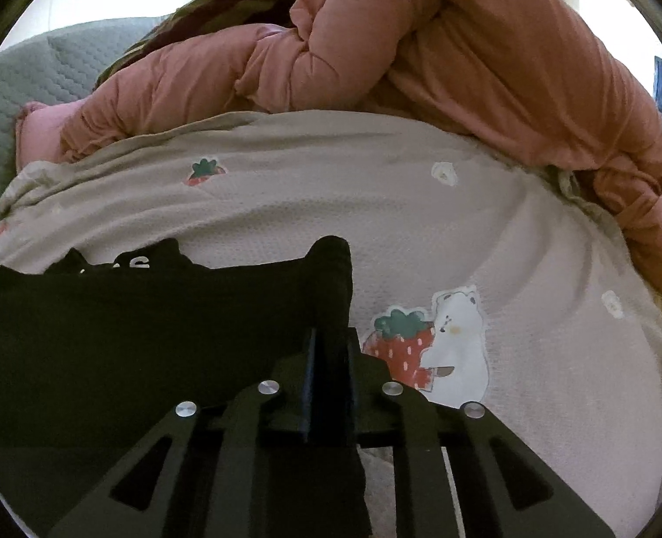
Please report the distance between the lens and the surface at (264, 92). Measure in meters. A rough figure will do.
0.31 meters from the camera.
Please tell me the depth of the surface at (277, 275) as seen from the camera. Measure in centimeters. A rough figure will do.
It's roughly 16 centimeters from the lens.
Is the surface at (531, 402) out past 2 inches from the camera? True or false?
true
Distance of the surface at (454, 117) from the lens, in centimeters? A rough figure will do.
Looks like 32 centimeters.
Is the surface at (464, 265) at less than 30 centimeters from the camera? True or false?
true
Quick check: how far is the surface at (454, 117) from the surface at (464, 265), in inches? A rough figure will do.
The distance is about 11 inches.
